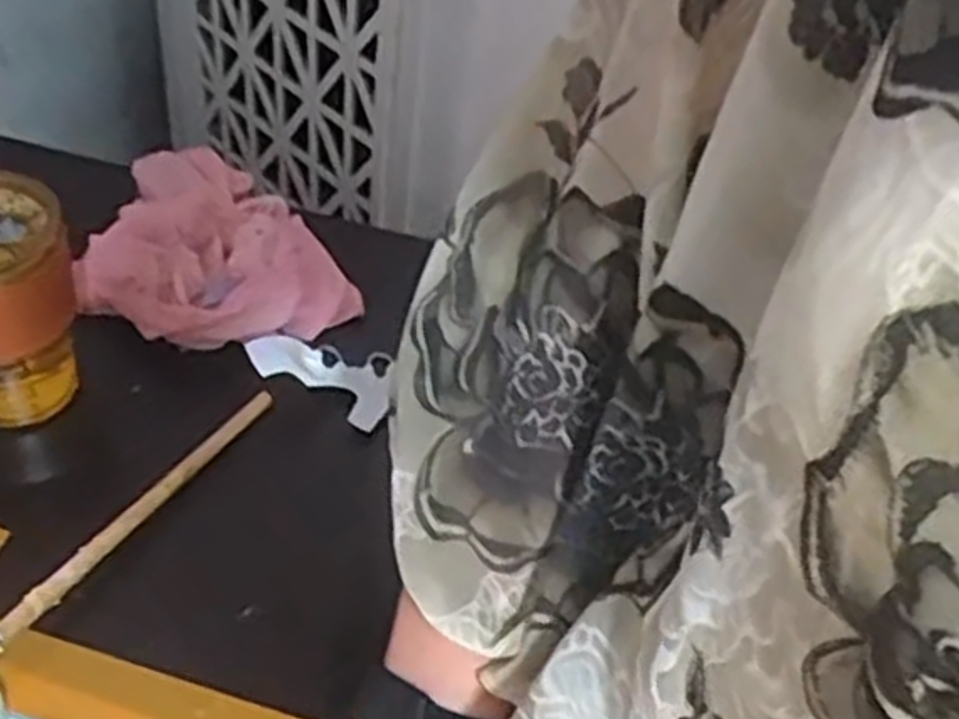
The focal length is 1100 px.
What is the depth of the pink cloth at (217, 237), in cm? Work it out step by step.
Edge pixels: (75, 291), (359, 291)
Real size ~ 17.0 cm
Size in pixels = 359 - 75 = 284 px
Depth = focal length * real size / size in pixels = 1100 * 17.0 / 284 = 65.8 cm
